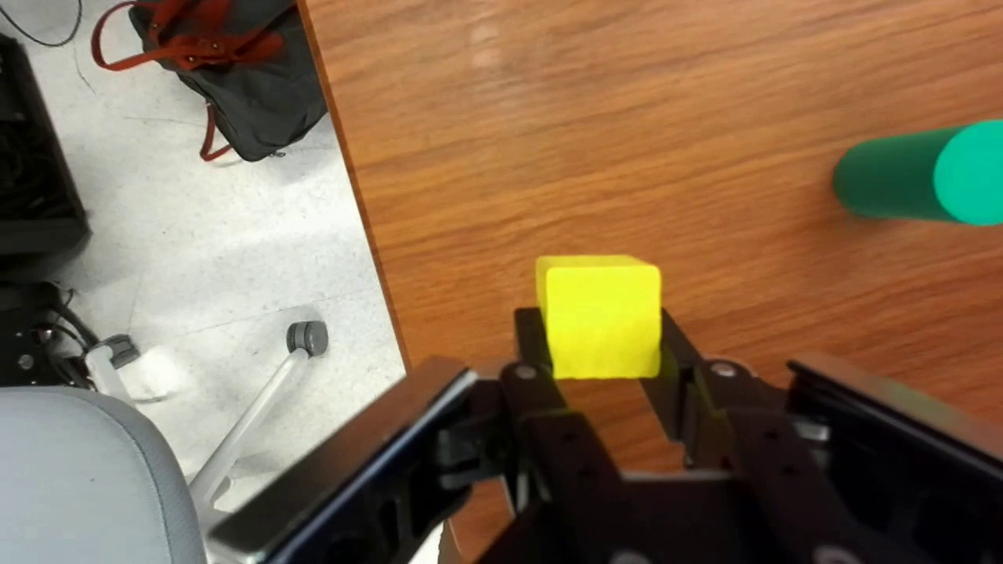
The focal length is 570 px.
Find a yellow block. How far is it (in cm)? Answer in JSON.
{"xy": [597, 291], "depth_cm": 15.4}
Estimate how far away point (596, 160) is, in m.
0.238
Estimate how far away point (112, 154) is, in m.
1.067
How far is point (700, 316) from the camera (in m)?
0.245
